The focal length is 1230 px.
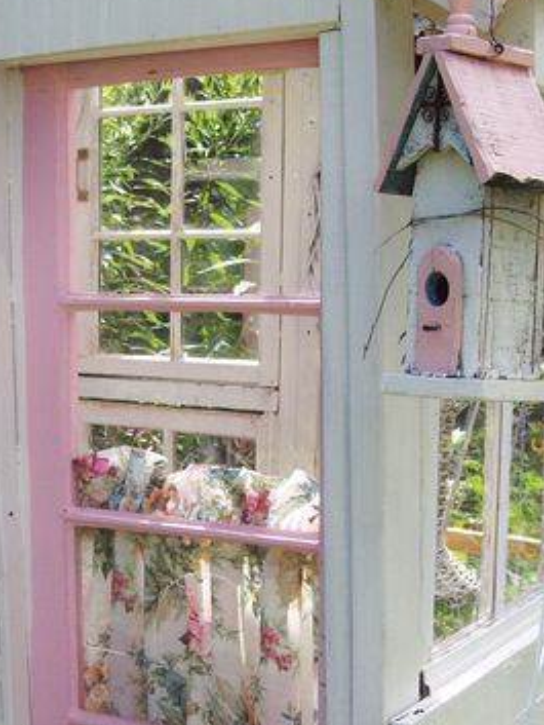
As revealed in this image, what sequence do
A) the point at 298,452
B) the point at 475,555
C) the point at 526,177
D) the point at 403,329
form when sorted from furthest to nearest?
1. the point at 298,452
2. the point at 475,555
3. the point at 403,329
4. the point at 526,177

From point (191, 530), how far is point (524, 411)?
2.79 ft

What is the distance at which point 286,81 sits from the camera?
3.18 meters

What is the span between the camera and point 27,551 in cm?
244

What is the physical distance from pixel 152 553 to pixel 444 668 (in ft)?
1.99

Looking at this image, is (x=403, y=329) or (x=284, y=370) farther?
(x=284, y=370)

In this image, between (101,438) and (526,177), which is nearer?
(526,177)

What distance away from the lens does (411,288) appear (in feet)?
6.15

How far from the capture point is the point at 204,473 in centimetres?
243

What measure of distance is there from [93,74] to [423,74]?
2.50 ft

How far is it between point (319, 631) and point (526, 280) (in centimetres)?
74

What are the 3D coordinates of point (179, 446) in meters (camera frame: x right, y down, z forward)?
(-0.22, 0.20, 2.95)

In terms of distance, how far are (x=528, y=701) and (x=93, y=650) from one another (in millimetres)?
904

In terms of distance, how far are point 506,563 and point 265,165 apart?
125 centimetres

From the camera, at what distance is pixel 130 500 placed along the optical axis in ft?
7.96

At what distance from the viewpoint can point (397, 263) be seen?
6.73 ft

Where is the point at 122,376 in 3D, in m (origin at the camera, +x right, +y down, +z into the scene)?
(-0.35, 0.03, 2.92)

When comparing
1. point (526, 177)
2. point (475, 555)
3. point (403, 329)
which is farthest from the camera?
point (475, 555)

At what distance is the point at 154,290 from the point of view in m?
2.89

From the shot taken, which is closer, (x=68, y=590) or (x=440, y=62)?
(x=440, y=62)

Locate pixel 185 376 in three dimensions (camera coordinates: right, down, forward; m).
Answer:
(-0.22, 0.04, 3.15)

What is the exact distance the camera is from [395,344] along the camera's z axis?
6.75ft

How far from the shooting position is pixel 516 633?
8.62ft
